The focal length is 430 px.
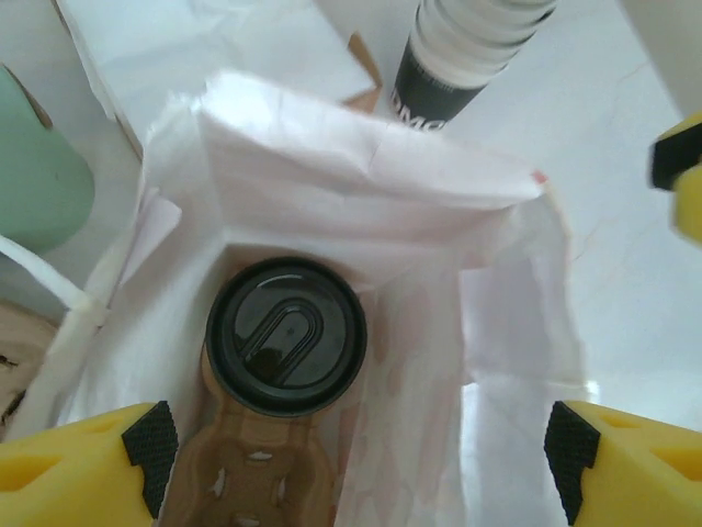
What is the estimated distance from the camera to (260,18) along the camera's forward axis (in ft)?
1.24

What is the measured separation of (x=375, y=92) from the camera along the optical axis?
0.38 m

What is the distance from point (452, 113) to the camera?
1.291 feet

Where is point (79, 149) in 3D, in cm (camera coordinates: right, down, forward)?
(-23.0, -9.5, 36.1)

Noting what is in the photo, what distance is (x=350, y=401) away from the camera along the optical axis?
339 mm

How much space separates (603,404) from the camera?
0.41m

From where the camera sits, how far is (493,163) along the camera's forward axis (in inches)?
5.35

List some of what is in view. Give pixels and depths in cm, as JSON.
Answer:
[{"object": "brown cardboard carrier", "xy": [258, 478], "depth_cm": 32.1}, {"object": "takeout coffee", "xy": [284, 335], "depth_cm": 23.0}]

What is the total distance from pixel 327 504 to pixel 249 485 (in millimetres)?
61

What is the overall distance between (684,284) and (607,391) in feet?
0.52

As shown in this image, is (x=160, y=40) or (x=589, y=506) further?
(x=160, y=40)

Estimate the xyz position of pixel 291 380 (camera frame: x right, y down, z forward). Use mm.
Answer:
(-32, 62, 227)

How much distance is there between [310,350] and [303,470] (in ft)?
0.44

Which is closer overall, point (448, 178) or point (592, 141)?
point (448, 178)

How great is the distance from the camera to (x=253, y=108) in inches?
4.89

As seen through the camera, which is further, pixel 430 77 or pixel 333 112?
pixel 430 77

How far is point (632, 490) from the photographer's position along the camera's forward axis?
67mm
